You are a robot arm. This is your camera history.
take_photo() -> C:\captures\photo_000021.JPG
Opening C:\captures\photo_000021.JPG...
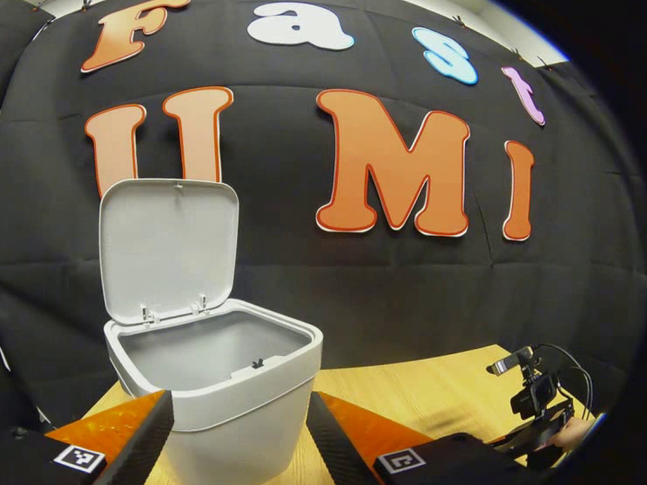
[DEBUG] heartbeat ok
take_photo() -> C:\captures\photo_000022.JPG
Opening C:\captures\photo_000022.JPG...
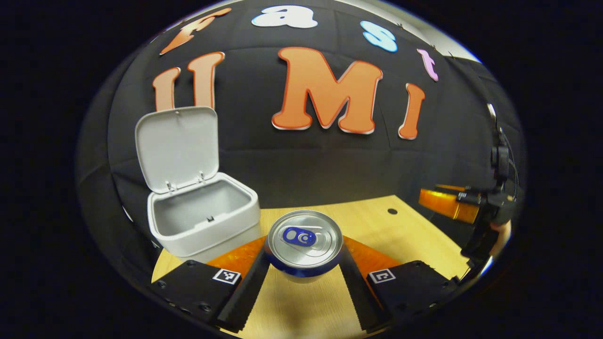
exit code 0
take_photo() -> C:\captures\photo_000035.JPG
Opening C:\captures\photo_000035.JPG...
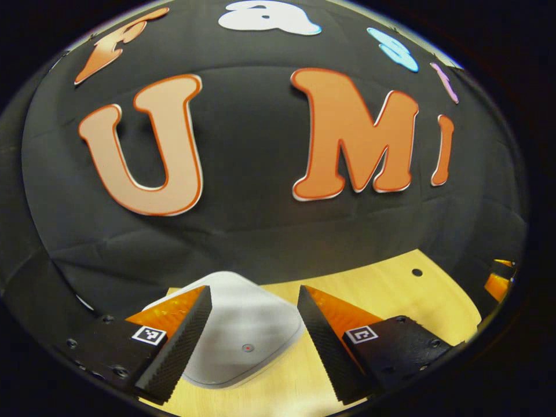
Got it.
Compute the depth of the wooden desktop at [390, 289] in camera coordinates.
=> 22.1in.
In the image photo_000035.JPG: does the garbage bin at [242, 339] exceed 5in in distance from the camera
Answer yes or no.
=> Yes.
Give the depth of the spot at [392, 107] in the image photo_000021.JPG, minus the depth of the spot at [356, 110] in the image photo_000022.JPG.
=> 3.5in.
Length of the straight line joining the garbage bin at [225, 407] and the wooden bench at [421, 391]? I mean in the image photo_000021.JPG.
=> 22.7in.
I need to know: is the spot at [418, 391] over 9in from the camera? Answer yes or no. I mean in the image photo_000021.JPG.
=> Yes.
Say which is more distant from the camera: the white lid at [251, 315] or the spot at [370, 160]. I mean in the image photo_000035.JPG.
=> The spot at [370, 160].
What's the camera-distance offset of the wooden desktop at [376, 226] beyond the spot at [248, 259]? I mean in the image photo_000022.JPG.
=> 18.5in.
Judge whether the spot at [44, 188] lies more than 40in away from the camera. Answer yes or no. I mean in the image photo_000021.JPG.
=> No.
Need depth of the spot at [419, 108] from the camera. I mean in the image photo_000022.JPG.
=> 19.3in.
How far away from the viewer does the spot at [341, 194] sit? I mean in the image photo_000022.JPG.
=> 27.4in.
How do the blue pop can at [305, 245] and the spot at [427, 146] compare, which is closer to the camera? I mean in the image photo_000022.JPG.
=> The blue pop can at [305, 245].
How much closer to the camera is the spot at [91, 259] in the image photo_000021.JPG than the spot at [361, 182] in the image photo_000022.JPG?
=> 8.6in.
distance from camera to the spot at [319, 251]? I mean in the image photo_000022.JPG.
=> 3.9in.
